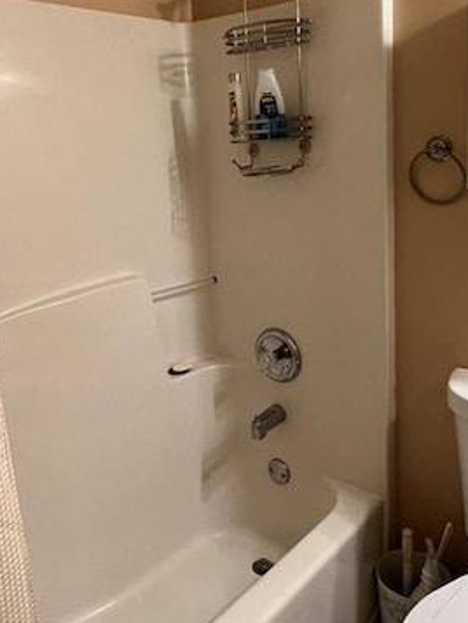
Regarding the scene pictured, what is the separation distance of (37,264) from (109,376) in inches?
15.7

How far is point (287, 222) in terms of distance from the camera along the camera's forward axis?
1.77 meters

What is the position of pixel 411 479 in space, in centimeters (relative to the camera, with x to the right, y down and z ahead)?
(50, 45, 181)

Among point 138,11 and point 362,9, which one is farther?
point 138,11

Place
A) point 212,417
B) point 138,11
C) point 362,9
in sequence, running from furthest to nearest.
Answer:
point 212,417 > point 138,11 > point 362,9

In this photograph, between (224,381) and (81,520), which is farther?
(224,381)

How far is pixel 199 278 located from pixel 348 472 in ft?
2.47

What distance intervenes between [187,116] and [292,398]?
0.98 meters

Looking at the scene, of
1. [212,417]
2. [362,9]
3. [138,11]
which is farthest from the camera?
[212,417]

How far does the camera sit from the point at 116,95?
165 centimetres

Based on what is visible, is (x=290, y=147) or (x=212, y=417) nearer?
(x=290, y=147)

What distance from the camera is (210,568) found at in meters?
2.01

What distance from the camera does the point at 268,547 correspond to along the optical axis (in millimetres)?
2076

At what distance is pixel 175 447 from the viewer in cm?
196

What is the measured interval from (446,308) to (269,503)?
908mm

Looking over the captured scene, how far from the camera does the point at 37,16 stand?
143cm

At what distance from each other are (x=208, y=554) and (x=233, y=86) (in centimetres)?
150

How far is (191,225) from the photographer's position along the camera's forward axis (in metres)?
1.96

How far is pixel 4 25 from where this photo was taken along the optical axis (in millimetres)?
1371

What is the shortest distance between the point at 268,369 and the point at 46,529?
778 millimetres

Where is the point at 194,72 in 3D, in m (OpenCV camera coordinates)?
(-0.14, -0.82, 1.83)

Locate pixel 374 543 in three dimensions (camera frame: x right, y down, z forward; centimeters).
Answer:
(38, 61, 180)

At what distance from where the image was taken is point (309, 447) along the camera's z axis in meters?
1.93
